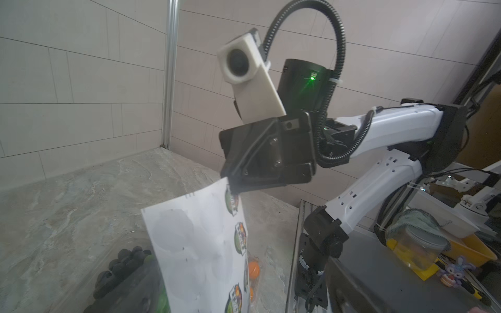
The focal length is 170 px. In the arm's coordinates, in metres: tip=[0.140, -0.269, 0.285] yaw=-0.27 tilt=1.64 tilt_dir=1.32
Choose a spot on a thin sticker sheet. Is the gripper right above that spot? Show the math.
Thin sticker sheet: at (195, 225)
Spot straight below the gripper: (230, 308)
Gap right in the picture ≈ -0.028 m
Gap up in the picture ≈ 0.004 m
Picture right, in the arm's axes = (cos(yaw), sin(yaw)) = (cos(-0.27), sin(-0.27)) = (0.964, -0.267)
Picture up, in the arm's axes = (-sin(yaw), cos(yaw)) = (0.267, 0.964)
Move = gap right × picture right + gap up × picture up = -0.028 × (0.964, -0.267) + 0.004 × (0.267, 0.964) = (-0.026, 0.011) m
New position = tip + move = (0.140, -0.269) + (-0.026, 0.011) = (0.114, -0.258) m
Length of the move = √((-0.026)² + 0.011²) = 0.028 m
Lined up (within 0.02 m)? 0.028 ≥ 0.02, so no
